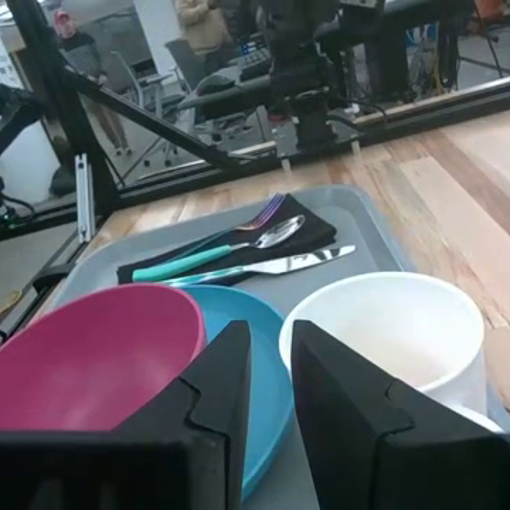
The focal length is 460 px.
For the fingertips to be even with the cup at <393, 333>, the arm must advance 12 centimetres.
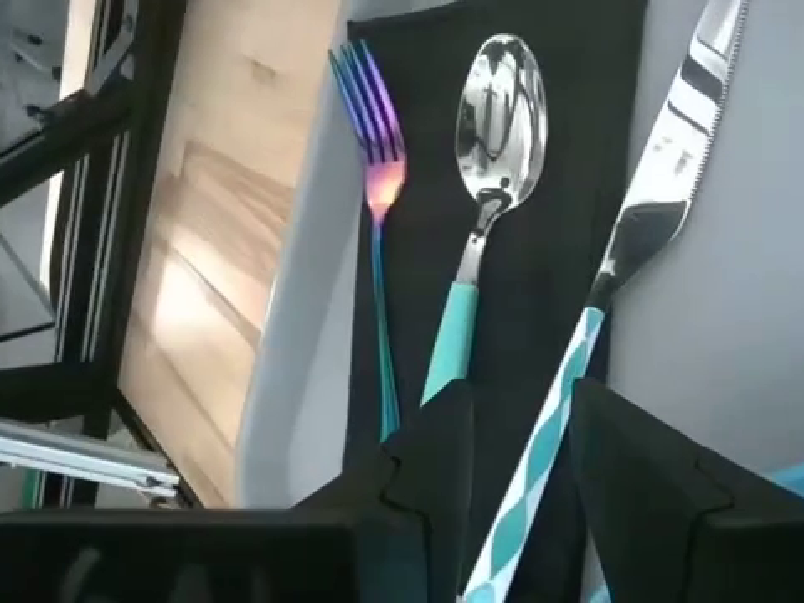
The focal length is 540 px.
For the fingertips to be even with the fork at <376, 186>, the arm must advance 14 centimetres.
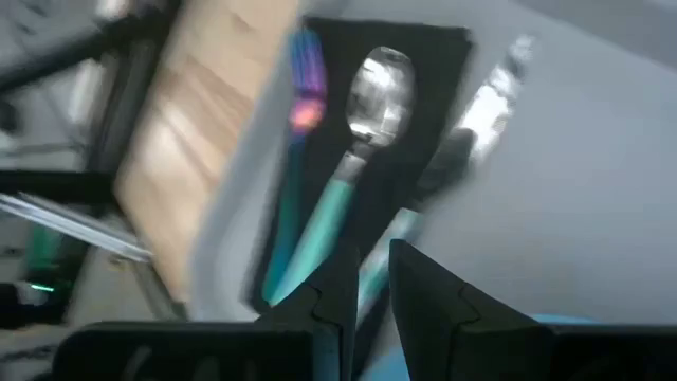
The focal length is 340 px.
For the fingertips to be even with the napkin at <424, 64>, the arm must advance 12 centimetres.
